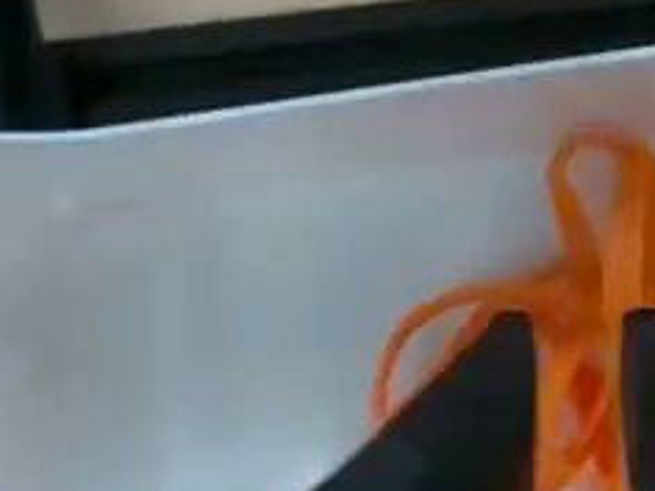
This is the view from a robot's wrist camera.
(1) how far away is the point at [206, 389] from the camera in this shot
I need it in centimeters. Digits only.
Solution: 20.0
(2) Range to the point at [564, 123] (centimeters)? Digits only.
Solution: 17.2
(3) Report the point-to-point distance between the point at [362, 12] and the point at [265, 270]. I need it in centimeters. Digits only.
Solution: 5.8
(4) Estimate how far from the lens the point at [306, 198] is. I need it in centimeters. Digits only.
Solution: 19.4
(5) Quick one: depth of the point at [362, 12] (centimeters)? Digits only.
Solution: 17.8
